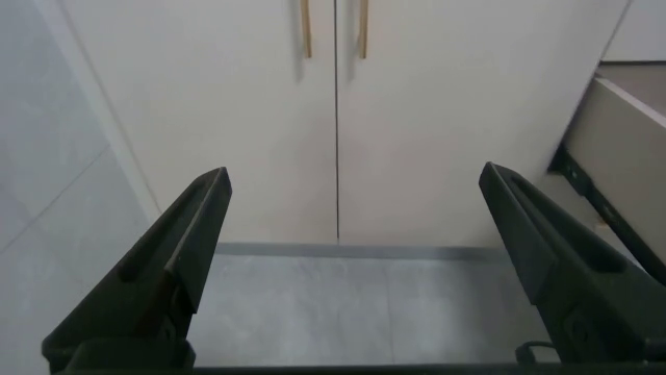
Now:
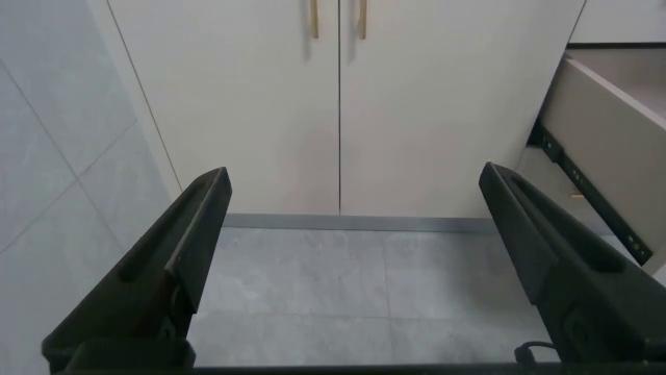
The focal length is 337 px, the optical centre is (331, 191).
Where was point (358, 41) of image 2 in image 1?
[358, 60]
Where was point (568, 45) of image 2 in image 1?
[601, 62]
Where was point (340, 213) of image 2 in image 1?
[339, 242]
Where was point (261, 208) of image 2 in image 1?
[252, 237]
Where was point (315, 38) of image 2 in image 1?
[308, 57]
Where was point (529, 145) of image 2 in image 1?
[550, 171]
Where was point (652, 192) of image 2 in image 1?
out of view
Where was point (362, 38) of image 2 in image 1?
[362, 57]
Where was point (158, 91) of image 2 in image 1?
[132, 114]
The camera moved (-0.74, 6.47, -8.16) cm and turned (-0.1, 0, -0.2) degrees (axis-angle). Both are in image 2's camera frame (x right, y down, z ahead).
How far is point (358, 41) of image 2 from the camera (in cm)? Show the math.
In image 1: (358, 60)
Lens distortion: small
With the camera's turn undone = (358, 60) rotated by (0.1, 0, 0.2) degrees = (358, 59)
Parallax in y = 59 - 41 = 18 px
Pixels from centre = 59 - 191 = -132 px
Depth = (focal length * move down - pixels from centre * move ahead) / parallax = (337 * 6.47 - (-132) * (-8.16)) / 18 = (2180.39 - 1077.12) / 18 = 1103.27 / 18 = 61.3 cm
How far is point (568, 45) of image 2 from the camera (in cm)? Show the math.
In image 1: (601, 62)
Lens distortion: too large to triangulate
Depth by eye: about 61.2 cm
